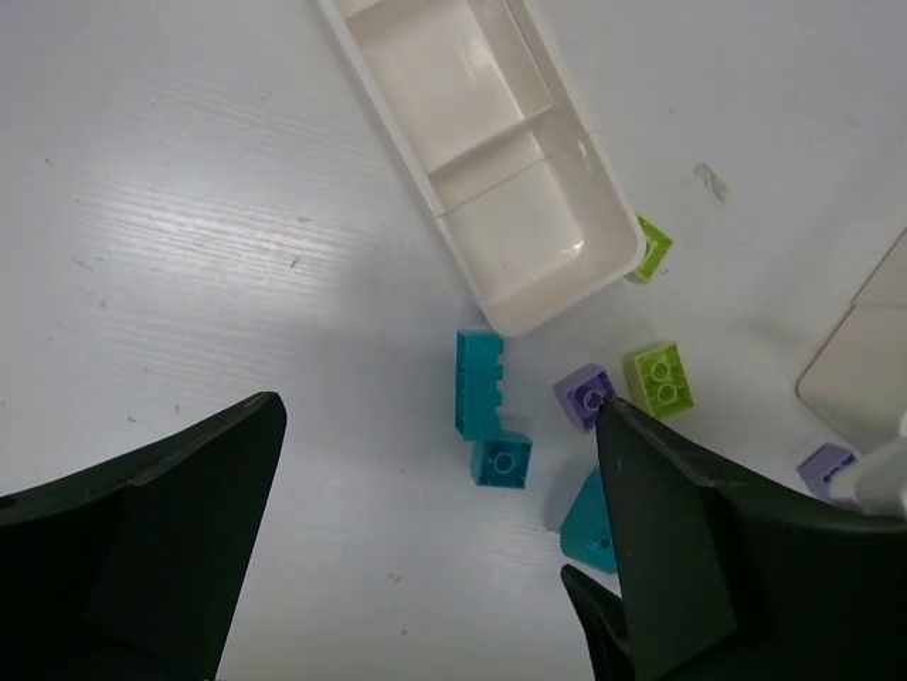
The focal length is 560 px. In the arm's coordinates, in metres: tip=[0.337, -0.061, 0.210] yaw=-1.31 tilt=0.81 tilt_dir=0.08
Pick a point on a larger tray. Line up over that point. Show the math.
Larger tray: pixel (546, 234)
Spot straight below the gripper: (382, 344)
Error right in the picture ≈ 0.102 m
Error up in the picture ≈ 0.070 m
Picture right, in the arm's axes = (cos(yaw), sin(yaw)) = (cos(-1.31), sin(-1.31)) = (0.258, -0.966)
Picture up, in the arm's axes = (-sin(yaw), cos(yaw)) = (0.966, 0.258)
Move = error right · picture right + error up · picture up = 0.102 · (0.258, -0.966) + 0.070 · (0.966, 0.258) = (0.094, -0.080) m
Goal = tip + move = (0.337, -0.061) + (0.094, -0.080) = (0.431, -0.141) m
Distance to move = √(0.094² + (-0.080)²) = 0.123 m
Lined up before the move (within 0.02 m)? 0.123 ≥ 0.02, so no
